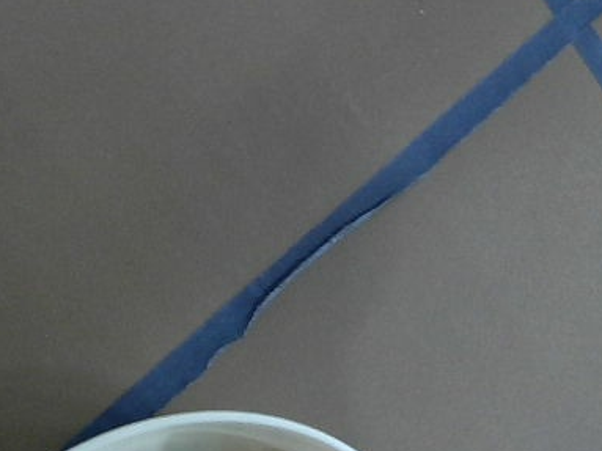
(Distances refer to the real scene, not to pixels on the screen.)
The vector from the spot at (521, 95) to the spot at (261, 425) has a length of 13.5 centimeters.
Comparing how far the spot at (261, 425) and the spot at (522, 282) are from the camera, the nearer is the spot at (261, 425).
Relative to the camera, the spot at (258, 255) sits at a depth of 19.9 centimeters.
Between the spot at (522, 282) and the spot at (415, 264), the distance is 3.7 centimeters.
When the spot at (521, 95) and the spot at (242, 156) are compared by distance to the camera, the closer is the spot at (242, 156).
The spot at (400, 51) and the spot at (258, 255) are 7.4 centimeters apart.
